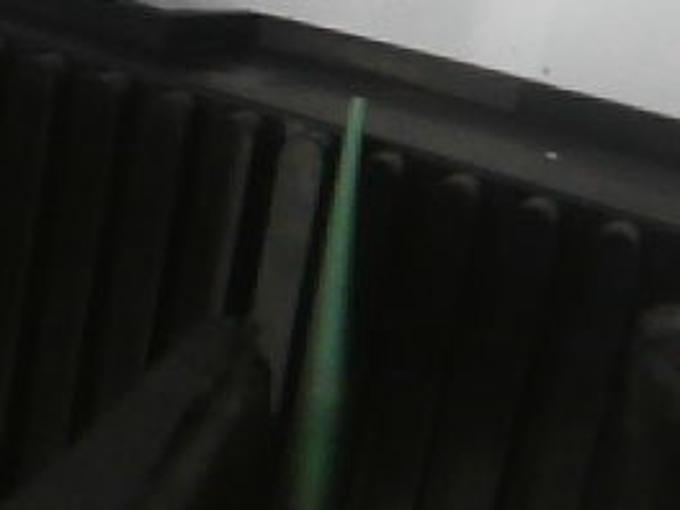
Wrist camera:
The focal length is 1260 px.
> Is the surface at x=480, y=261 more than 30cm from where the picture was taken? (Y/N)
N
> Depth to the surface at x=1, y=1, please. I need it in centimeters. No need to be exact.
I'd estimate 18cm.
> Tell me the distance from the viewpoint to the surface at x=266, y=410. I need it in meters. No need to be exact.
The camera is 0.12m from the surface at x=266, y=410.
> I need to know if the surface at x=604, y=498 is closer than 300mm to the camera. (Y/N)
Y
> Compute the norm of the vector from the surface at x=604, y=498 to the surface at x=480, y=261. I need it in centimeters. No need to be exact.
Roughly 3cm.
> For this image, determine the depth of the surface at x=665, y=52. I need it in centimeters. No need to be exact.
It's about 16cm away.
